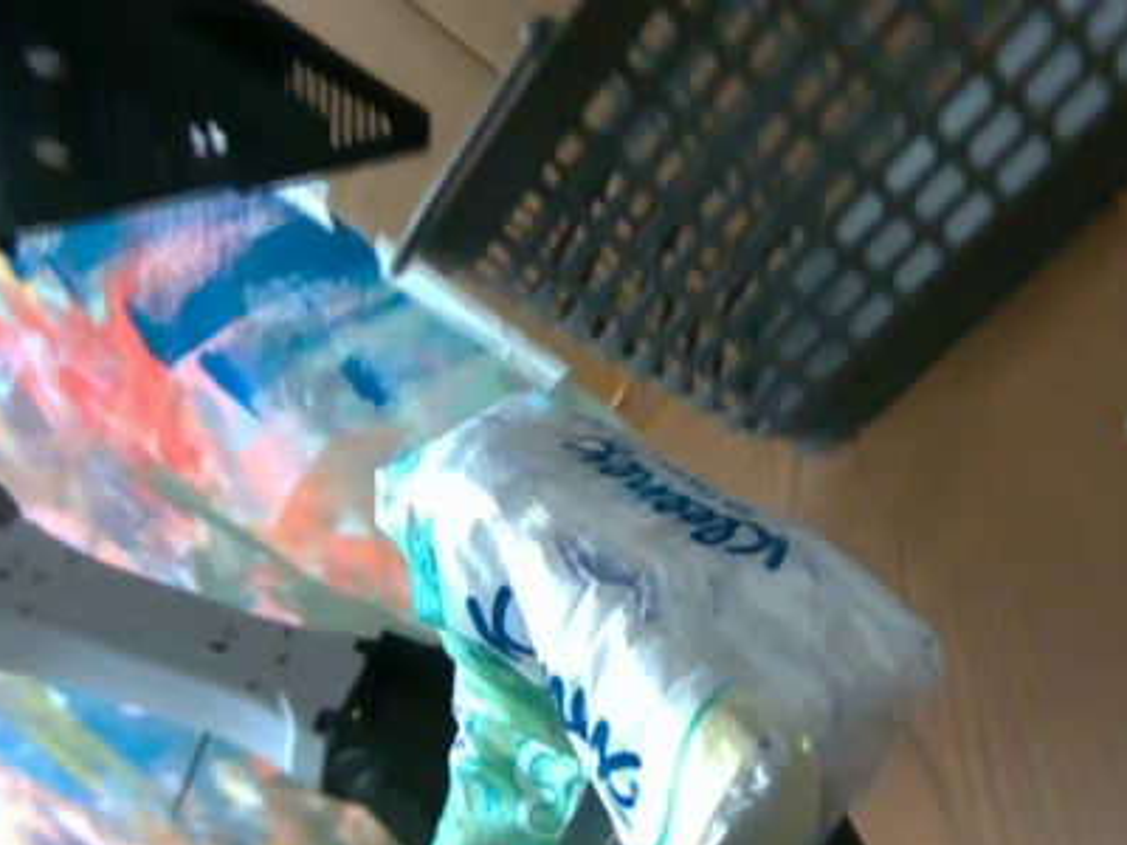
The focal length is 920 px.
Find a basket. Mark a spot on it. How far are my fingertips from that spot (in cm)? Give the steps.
Where the fingertips would meet: at (679, 838), depth ≈ 9.5 cm
Basket: at (767, 181), depth ≈ 46.3 cm
Forward = object depth - fingertip depth = 46.3 - 9.5 = 36.8 cm
Right of the fingertips ≈ 4.4 cm
Down from the fingertips ≈ -19.8 cm
Distance = √(forward² + right² + down²) = √(36.8² + 4.4² + (-19.8)²) = 42.0 cm
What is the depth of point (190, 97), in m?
0.226
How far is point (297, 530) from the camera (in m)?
1.127
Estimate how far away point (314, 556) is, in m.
1.148
